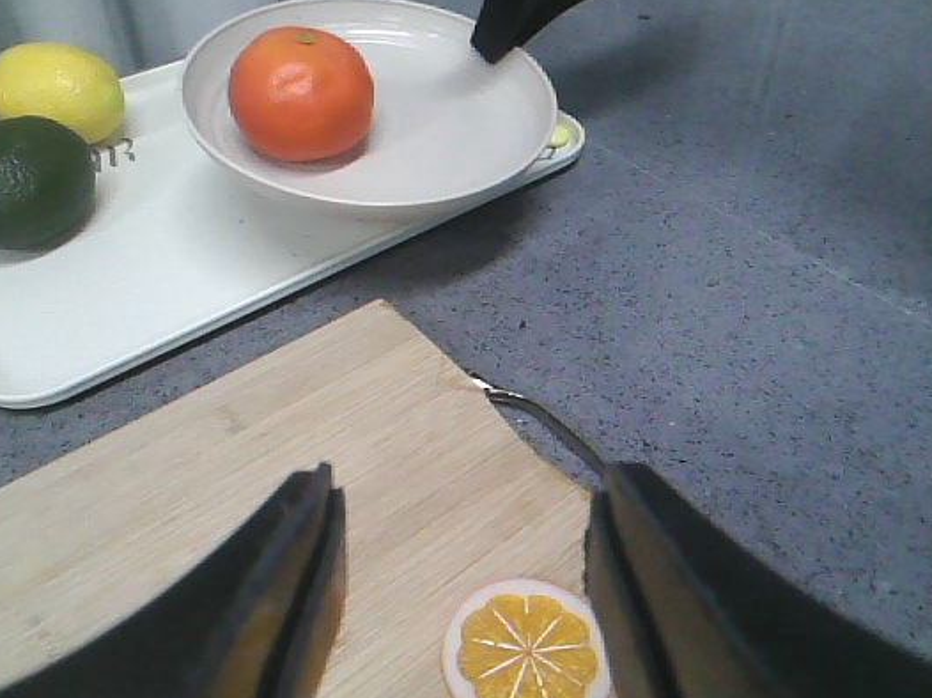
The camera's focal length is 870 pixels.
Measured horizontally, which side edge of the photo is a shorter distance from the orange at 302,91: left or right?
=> left
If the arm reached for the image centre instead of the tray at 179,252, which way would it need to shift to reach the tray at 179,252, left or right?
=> left
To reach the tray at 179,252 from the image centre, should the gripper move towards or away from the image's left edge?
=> towards
